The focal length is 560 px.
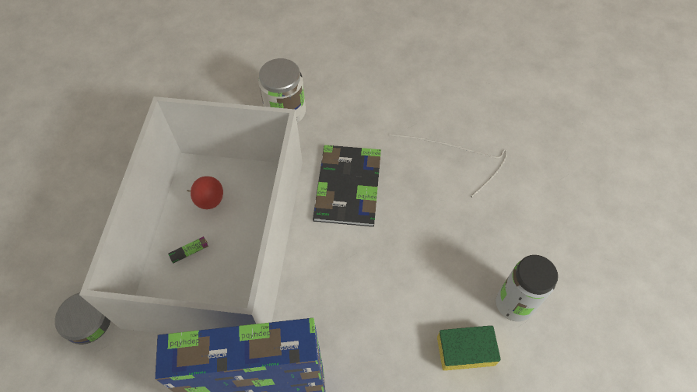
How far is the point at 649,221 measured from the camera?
1.077 meters

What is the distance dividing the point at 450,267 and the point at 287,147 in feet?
1.212

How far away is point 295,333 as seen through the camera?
68.8 centimetres

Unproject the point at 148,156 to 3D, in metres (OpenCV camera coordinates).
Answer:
(-0.357, -0.070, 0.999)

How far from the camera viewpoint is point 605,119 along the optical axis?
1200 mm

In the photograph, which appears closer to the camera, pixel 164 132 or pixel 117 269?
pixel 117 269

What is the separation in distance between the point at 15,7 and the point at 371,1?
2.871 ft

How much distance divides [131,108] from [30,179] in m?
0.247

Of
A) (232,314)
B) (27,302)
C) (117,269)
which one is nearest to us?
(232,314)

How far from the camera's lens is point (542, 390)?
3.025 ft

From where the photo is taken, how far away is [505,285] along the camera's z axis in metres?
0.934

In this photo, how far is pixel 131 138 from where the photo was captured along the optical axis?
1181mm

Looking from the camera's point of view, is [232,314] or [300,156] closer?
[232,314]

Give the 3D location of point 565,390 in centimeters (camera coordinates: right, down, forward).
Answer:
(35.7, 31.9, 92.3)

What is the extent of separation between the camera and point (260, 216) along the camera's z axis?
3.553 ft

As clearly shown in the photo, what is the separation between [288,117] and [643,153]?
733 mm

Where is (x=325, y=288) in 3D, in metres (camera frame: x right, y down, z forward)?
(-0.041, 0.168, 1.012)

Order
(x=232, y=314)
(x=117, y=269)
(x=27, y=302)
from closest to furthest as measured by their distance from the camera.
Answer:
(x=232, y=314), (x=117, y=269), (x=27, y=302)

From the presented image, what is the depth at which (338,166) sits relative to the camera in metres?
1.128

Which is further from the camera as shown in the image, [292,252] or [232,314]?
[292,252]

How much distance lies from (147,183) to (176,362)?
1.414ft

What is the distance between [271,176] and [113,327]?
1.309 feet

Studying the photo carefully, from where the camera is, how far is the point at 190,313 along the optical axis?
84.7cm
